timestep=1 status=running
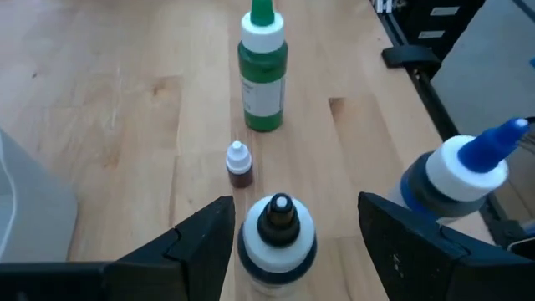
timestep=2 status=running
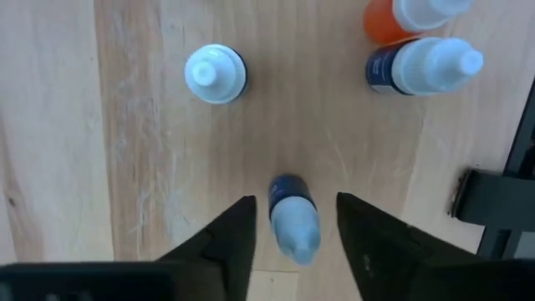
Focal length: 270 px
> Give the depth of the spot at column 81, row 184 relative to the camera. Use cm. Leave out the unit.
12.0
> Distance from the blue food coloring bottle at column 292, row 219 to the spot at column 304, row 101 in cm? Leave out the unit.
4.8
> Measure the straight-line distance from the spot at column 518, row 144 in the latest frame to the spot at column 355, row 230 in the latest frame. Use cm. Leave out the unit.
8.8
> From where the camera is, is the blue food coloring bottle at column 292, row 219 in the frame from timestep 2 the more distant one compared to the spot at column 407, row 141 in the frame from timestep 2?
No
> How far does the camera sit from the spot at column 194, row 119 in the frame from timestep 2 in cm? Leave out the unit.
11.2
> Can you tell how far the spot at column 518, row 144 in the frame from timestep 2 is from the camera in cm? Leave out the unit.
11.4
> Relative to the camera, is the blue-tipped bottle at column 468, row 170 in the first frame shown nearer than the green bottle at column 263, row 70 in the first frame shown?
Yes
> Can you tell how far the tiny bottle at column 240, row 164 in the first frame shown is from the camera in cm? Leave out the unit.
18.3
